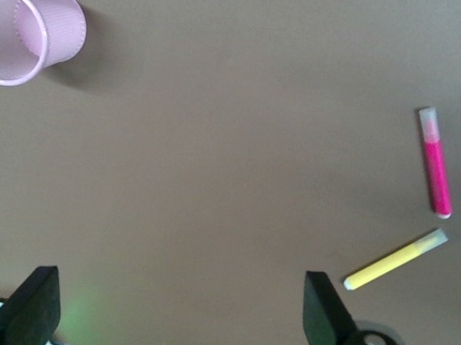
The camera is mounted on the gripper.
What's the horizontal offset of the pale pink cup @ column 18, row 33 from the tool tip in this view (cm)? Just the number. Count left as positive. 19.9
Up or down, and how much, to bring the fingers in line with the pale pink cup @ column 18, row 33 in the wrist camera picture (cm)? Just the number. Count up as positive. 15.2
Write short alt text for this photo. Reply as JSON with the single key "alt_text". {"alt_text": "View from above of a plain surface with a pastel cup in one corner, two capped pens on the opposite side, and dark gripper fingers at the bottom edge."}
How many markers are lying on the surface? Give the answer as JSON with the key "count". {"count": 2}
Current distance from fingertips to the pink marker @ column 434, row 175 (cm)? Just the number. 38.3
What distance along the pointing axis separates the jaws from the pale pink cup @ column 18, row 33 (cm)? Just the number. 30.5
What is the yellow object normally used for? Drawing or colouring
